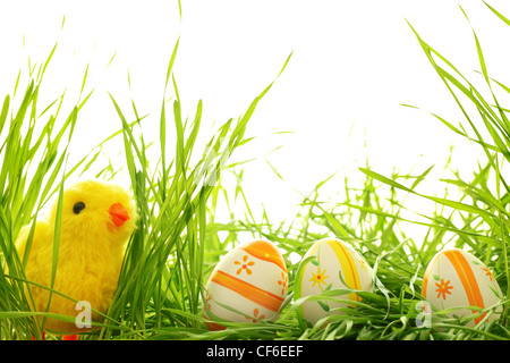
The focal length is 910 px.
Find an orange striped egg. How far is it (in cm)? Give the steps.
Position in the image: (247, 285)
Endpoints: (207, 326), (279, 252)
Apparent span = sqrt((279 - 207)^2 + (326 - 252)^2) = 103 px
Actual span: about 5.8 cm
Distance = focal length * actual span / apparent span = 910 * 5.8 / 103 = 51.2 cm
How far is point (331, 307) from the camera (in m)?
0.497
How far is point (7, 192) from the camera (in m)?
0.515
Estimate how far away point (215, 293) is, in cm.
51.8
